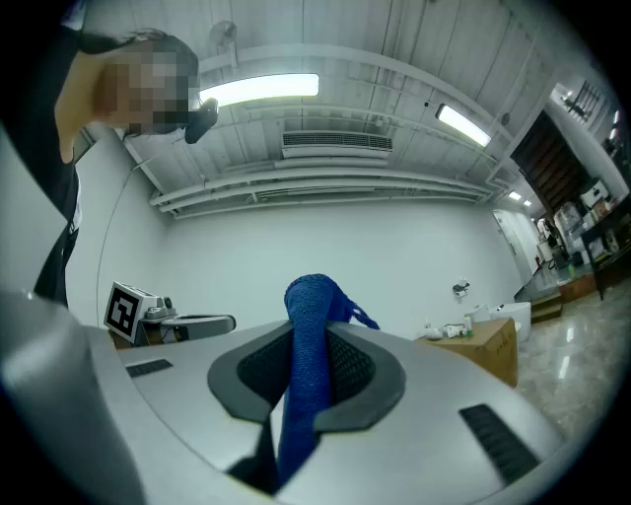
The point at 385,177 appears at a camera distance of 185 cm.
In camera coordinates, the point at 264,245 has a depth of 174 cm.
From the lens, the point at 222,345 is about 6 cm away.
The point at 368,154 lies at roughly 156 cm from the camera.
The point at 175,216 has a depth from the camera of 178 cm.
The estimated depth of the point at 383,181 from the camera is 179 cm.
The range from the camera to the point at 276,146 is 156 cm.
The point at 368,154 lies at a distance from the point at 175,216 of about 285 cm.
